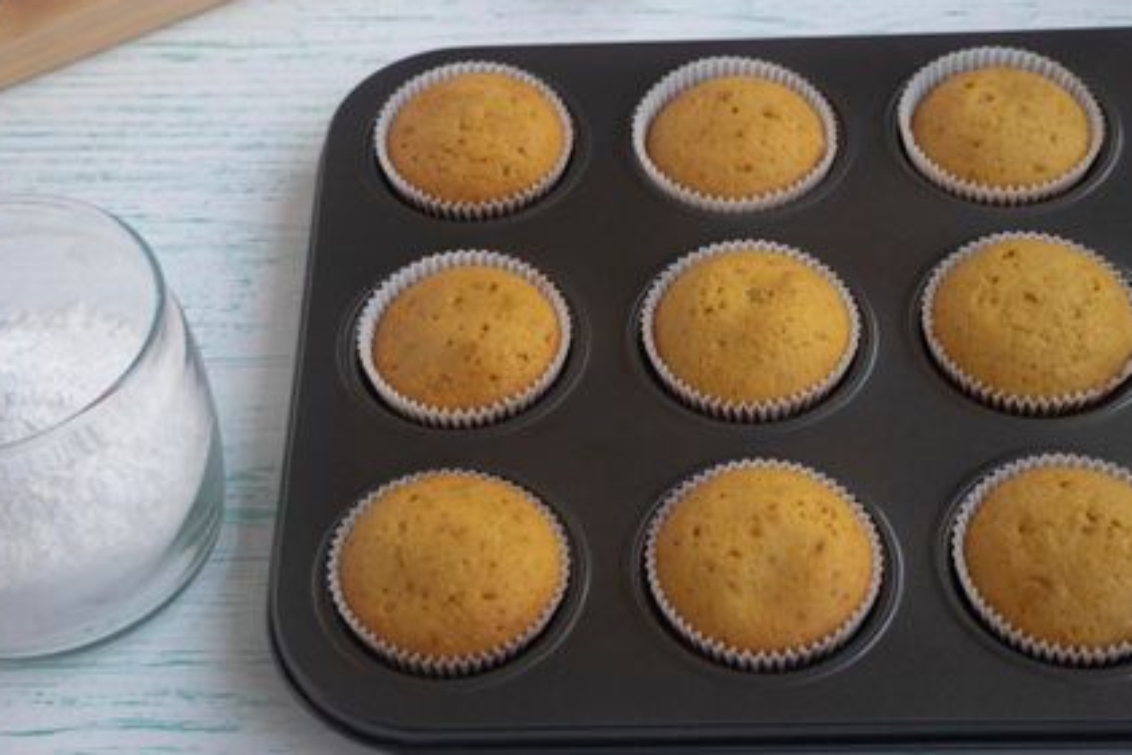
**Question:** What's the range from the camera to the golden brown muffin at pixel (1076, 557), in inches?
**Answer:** I'd say 30.2in.

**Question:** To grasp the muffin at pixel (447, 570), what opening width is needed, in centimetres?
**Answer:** Looks like 6.8cm.

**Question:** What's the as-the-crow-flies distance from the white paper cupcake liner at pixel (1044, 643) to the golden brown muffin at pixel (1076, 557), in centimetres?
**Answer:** About 2.7cm, straight-line.

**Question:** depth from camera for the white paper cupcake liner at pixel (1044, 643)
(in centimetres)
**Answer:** The camera is 75.7cm from the white paper cupcake liner at pixel (1044, 643).

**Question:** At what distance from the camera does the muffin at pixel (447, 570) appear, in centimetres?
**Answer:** That's 76.7cm.

